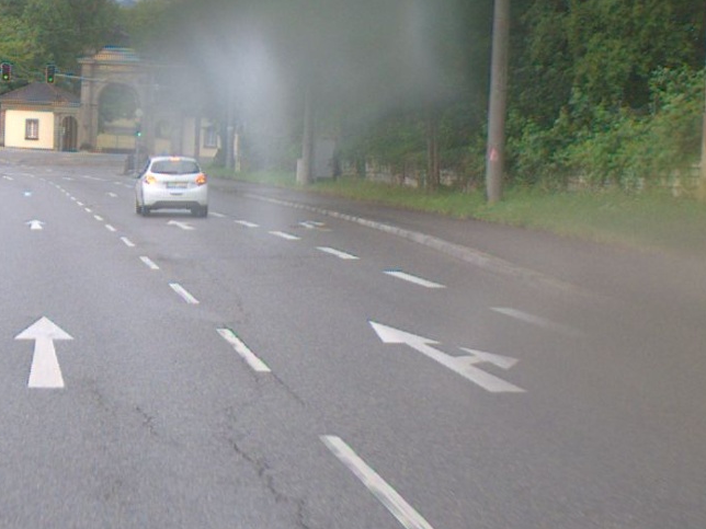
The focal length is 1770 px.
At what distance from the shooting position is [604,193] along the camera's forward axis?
38796mm

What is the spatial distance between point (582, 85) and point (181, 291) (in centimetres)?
2781

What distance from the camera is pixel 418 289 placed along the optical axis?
22.0m

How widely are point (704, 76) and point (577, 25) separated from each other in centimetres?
754

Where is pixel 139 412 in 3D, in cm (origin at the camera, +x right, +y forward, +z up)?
(-133, 1102, -88)

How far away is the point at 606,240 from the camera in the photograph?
2997 cm

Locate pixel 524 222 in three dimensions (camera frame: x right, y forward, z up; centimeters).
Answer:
(338, 3620, 82)

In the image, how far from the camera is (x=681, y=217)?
97.9ft

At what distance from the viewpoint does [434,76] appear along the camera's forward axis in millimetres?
51335

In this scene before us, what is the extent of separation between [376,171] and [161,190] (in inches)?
851

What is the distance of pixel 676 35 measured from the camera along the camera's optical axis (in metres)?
42.9

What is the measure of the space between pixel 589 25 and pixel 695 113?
10.7 m

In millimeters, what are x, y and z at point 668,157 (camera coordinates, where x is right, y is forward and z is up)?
(6010, 35215, 2006)

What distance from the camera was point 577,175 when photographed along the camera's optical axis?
4130cm

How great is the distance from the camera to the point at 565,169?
41767mm

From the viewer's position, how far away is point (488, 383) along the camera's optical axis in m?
12.8

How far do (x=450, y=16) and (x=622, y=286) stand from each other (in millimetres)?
31833

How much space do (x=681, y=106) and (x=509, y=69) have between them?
636 inches
